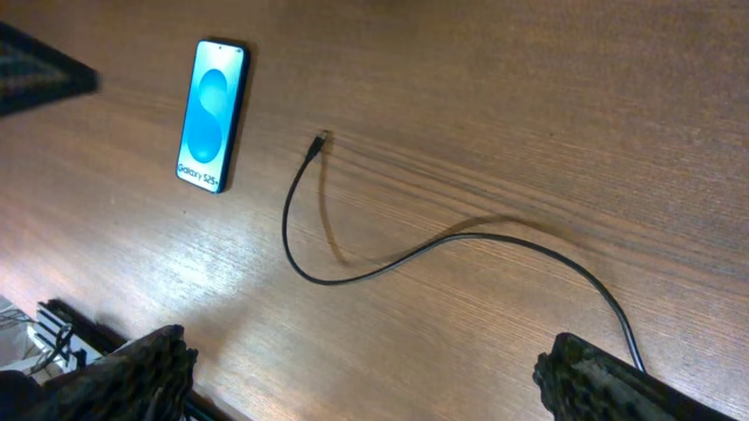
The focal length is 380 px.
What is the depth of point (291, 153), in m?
0.384
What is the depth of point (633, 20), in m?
0.257
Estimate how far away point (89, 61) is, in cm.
52.5
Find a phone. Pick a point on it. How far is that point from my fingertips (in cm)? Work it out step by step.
Where the fingertips would meet: at (370, 348), depth ~ 9.5 cm
Phone: at (222, 57), depth ~ 40.7 cm
Forward = object depth - fingertip depth = 40.7 - 9.5 = 31.2 cm
Right of the fingertips ~ -15.9 cm
Down from the fingertips ~ -19.8 cm
Straight-line distance = sqrt(forward**2 + right**2 + down**2) = sqrt(31.2**2 + (-15.9)**2 + (-19.8)**2) = 40.2 cm
